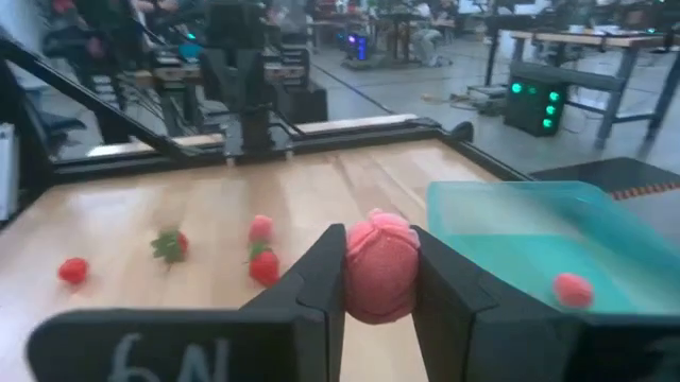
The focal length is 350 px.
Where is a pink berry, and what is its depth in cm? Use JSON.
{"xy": [379, 264], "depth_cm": 8.4}
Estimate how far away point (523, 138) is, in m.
3.124
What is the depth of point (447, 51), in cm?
492.8
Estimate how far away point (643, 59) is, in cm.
310.2
